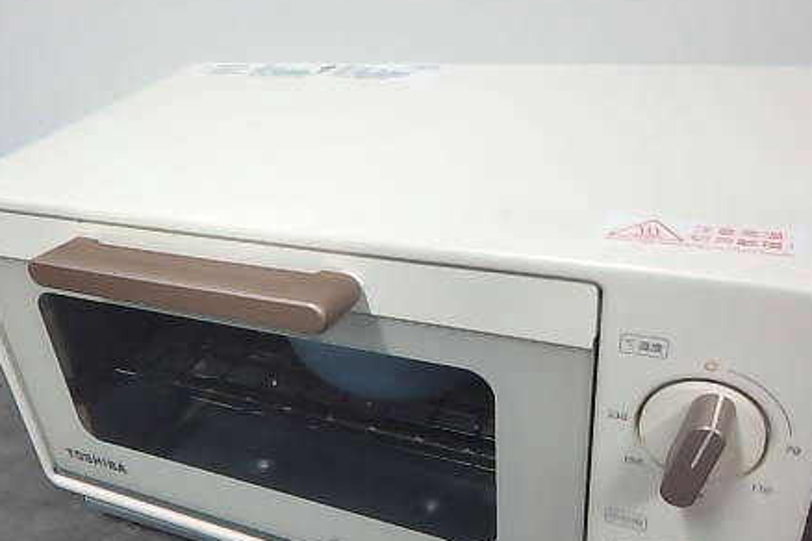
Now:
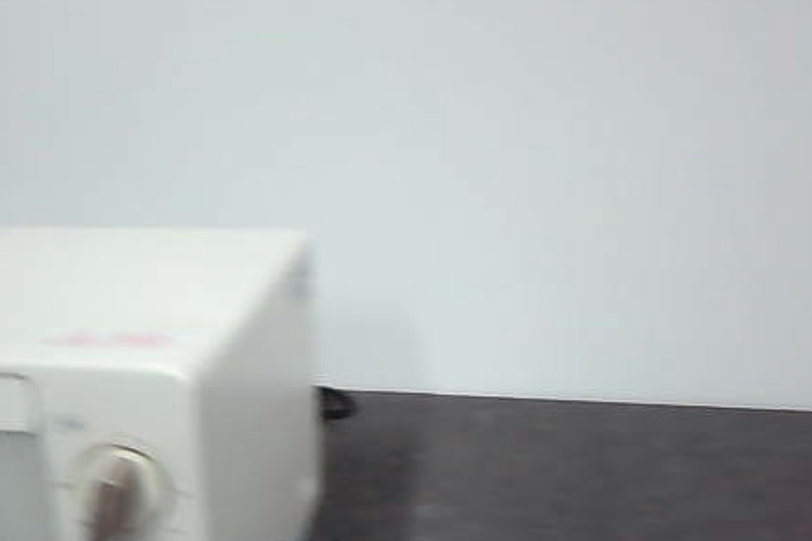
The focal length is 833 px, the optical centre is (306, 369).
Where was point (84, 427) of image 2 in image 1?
[667, 351]
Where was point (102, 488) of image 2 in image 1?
[695, 434]
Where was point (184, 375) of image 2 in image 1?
out of view
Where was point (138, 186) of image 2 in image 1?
[559, 1]
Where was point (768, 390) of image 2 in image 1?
out of view
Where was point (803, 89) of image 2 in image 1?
out of view
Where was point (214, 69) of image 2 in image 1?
out of view
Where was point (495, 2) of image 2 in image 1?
out of view
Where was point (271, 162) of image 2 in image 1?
out of view
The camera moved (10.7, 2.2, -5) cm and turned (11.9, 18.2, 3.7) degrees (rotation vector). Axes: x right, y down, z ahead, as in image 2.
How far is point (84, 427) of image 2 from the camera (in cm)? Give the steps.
Match in image 1: (667, 351)
Lens distortion: small
Corrected for the turn = (667, 351) rotated by (-11.9, -18.2, -3.7) degrees = (388, 508)
Parallax in x = 388 − 84 = 304 px
Pixels from centre = 388 − 306 = 82 px
Depth = (focal length × move right − pixels from centre × move ahead) ÷ parallax = (833 × 10.7 − 82 × (-5)) ÷ 304 = (8913.1 − (-410)) ÷ 304 = 9323.1 ÷ 304 = 30.7 cm
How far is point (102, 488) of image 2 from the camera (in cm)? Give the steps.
Match in image 1: (695, 434)
Lens distortion: small
Corrected for the turn = (695, 434) rotated by (-11.9, -18.2, -3.7) degrees = (421, 585)
Parallax in x = 421 − 102 = 319 px
Pixels from centre = 421 − 306 = 115 px
Depth = (focal length × move right − pixels from centre × move ahead) ÷ parallax = (833 × 10.7 − 115 × (-5)) ÷ 319 = (8913.1 − (-575)) ÷ 319 = 9488.1 ÷ 319 = 29.7 cm
